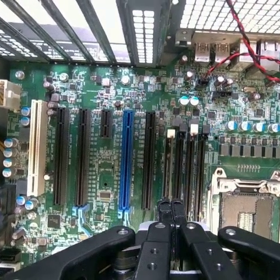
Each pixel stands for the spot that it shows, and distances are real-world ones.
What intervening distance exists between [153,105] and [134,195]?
0.285ft

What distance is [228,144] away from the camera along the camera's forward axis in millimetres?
212

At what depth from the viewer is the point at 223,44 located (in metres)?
0.198

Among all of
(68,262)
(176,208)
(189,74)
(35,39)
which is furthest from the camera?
(189,74)

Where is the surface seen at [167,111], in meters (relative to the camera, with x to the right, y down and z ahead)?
(0.026, -0.027, 0.217)

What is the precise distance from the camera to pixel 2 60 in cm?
21.8

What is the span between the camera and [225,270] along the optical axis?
71 millimetres

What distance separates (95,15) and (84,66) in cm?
8.9

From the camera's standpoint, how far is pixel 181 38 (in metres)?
0.189

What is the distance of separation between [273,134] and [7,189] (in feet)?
0.820

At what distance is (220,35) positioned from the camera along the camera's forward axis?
18.2cm

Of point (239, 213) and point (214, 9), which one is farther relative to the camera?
point (239, 213)

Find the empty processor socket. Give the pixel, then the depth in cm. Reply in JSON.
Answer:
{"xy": [248, 213], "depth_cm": 21.2}

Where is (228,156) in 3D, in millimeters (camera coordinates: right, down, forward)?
(84, 16, 214)

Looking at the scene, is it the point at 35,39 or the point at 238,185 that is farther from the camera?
the point at 238,185

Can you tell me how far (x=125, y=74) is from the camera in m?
0.219

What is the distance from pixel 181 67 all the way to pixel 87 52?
0.086 meters

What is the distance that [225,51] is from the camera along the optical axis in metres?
0.199
